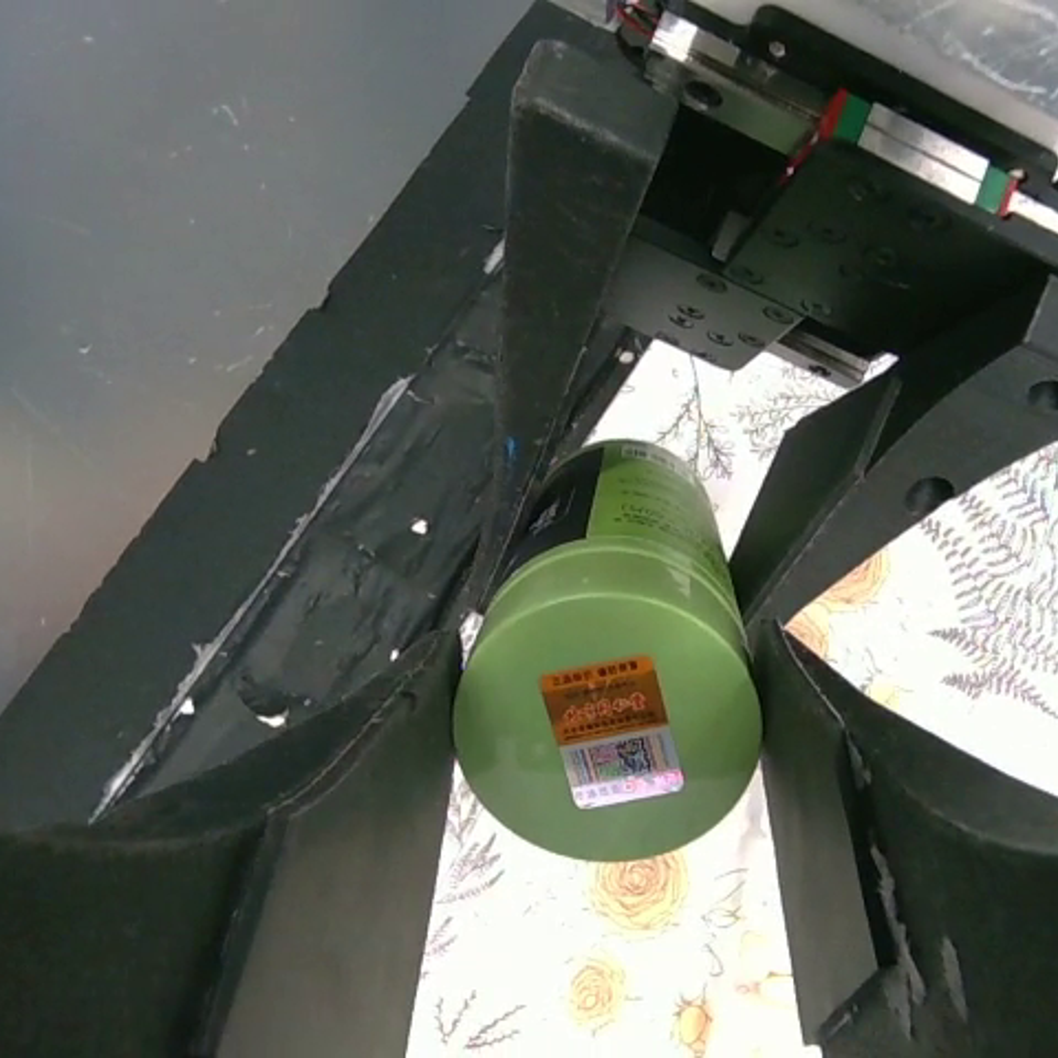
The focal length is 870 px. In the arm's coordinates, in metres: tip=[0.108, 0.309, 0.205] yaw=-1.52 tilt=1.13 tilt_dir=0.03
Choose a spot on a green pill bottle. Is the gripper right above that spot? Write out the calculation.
Green pill bottle: at (609, 728)
Going straight down, the gripper lands at: (610, 649)
Offset right in the picture: about 0.000 m
Offset up in the picture: about -0.014 m
Picture right, in the arm's axes = (cos(yaw), sin(yaw)) = (cos(-1.52), sin(-1.52)) = (0.051, -0.999)
Picture up, in the arm's axes = (-sin(yaw), cos(yaw)) = (0.999, 0.051)
Move = offset right * picture right + offset up * picture up = 0.000 * (0.051, -0.999) + (-0.014) * (0.999, 0.051) = (-0.014, -0.001) m
Target = tip + move = (0.108, 0.309) + (-0.014, -0.001) = (0.094, 0.308) m
Length of the move = sqrt((-0.014)^2 + (-0.001)^2) = 0.014 m
Lined up (within 0.02 m)? 0.014 < 0.02, so yes
